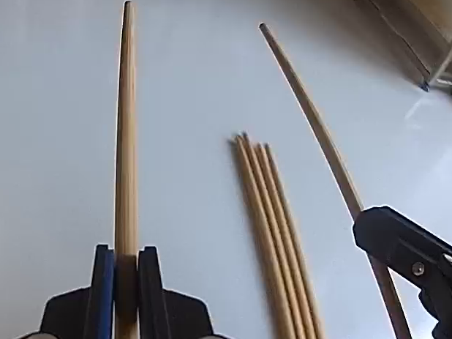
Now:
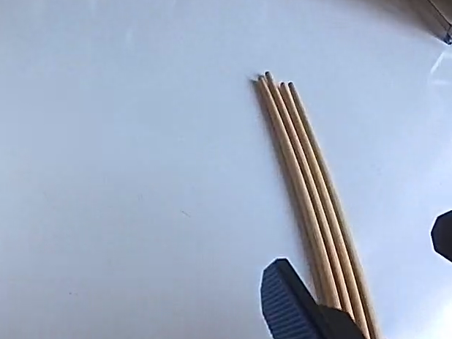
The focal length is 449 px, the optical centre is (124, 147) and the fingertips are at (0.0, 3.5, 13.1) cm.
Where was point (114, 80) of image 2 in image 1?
[98, 139]
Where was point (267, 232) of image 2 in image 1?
[238, 301]
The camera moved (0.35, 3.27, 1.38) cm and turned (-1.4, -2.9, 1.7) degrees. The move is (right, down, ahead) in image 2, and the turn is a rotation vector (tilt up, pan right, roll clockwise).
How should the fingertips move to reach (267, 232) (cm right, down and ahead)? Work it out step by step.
Match in image 1: (238, 301)
Lens distortion: too large to triangulate
Depth ≈ 23.5 cm
Right of the camera ≈ 7.8 cm
Down from the camera ≈ 4.7 cm
Offset = (right, down, depth) - fingertips = (7.8, 4.7, 23.5) - (0.0, 3.5, 13.1) = (7.8, 1.2, 10.4) cm
Is that point where the fingertips would close? no
